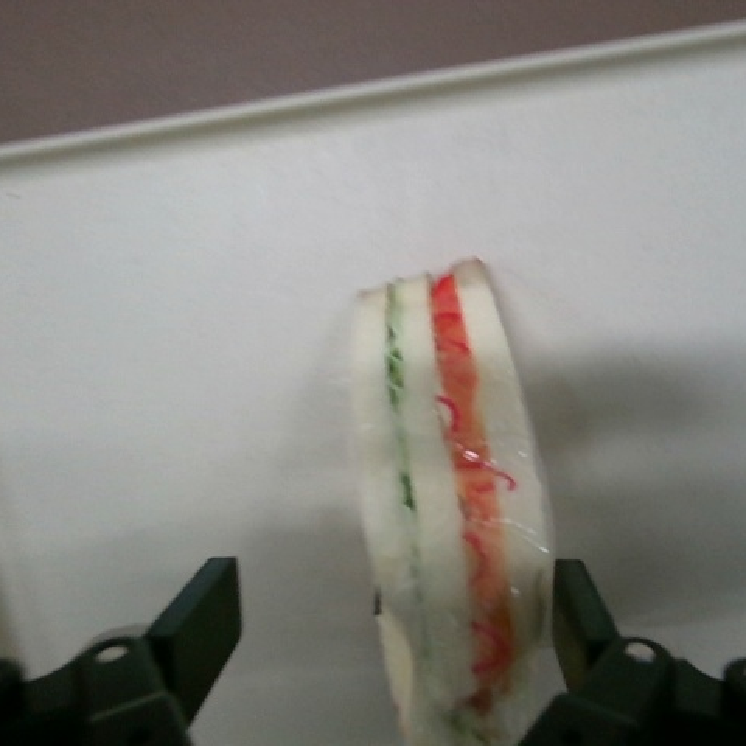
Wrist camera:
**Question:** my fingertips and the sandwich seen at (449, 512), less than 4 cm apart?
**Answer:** Yes

